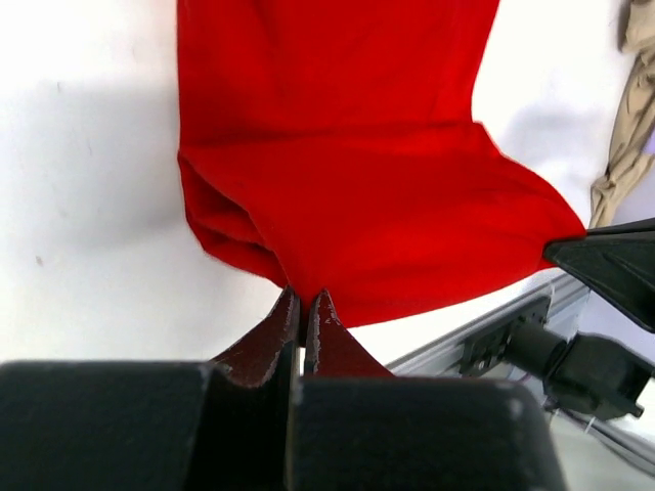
Give me the direct distance from pixel 600,197 to pixel 522,344.
A. 17.2 cm
B. 40.4 cm
C. 26.4 cm
D. 11.3 cm

C.

For pixel 598,328 and pixel 318,181, which is farther from the camera?
A. pixel 598,328
B. pixel 318,181

A.

What's the distance to pixel 432,129 from the camera position?
A. 30.1 cm
B. 18.7 cm

A.

dist pixel 489,102 to pixel 598,328?
A. 58.0 cm
B. 126.3 cm

A.

How far is pixel 522,344 from me, looking through this camera?
A. 20.2 cm
B. 50.1 cm
C. 31.8 cm
D. 78.8 cm

B.

